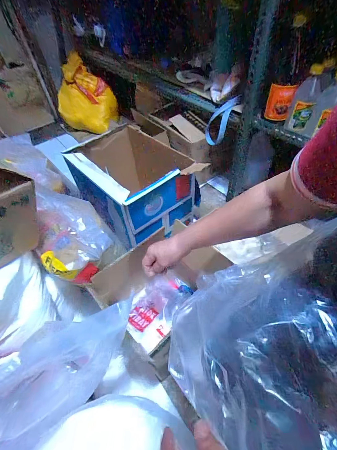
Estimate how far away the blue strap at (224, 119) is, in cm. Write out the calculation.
Opposite edges: (234, 96), (211, 145)
Real span ≈ 20.4 cm
Apparent span = √((234 − 211)² + (145 − 96)²) = 54 px
Focal length ≈ 240 px
Distance = focal length × real span / apparent span = 240 × 20.4 / 54 = 90.7 cm
